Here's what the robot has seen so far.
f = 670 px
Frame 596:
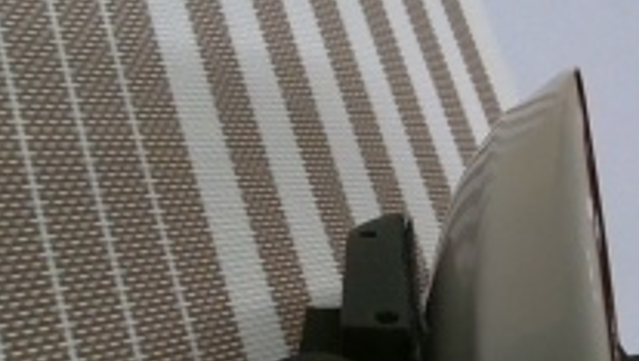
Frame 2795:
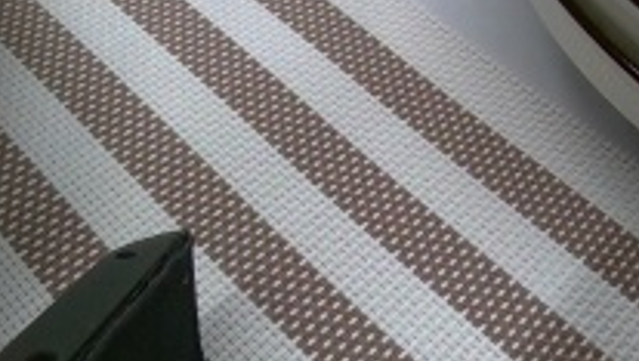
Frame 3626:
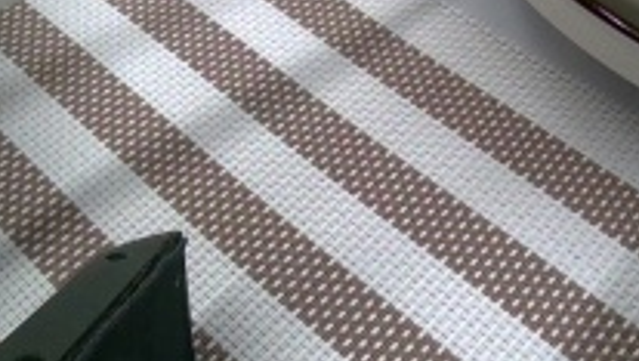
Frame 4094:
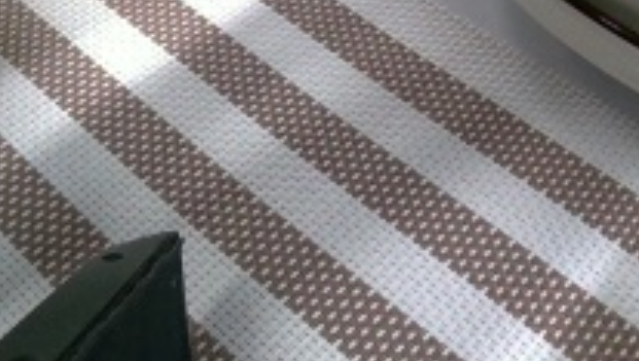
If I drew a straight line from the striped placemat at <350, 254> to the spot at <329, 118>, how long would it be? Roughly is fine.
1 inch
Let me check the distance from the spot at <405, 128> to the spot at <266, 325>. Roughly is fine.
2 inches
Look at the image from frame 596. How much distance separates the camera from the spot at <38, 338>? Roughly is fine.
5 inches
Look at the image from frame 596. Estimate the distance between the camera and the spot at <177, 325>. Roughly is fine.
6 inches
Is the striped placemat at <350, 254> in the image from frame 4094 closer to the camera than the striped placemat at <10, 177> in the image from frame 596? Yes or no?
Yes
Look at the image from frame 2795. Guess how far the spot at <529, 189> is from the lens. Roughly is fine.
5 inches
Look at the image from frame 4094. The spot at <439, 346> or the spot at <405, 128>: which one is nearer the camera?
The spot at <439, 346>
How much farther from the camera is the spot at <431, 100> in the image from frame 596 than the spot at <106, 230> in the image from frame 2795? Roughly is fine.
5 inches
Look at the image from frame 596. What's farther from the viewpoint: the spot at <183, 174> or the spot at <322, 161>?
The spot at <322, 161>
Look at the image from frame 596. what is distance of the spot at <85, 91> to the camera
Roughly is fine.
6 inches
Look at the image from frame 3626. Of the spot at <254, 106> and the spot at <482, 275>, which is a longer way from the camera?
The spot at <254, 106>
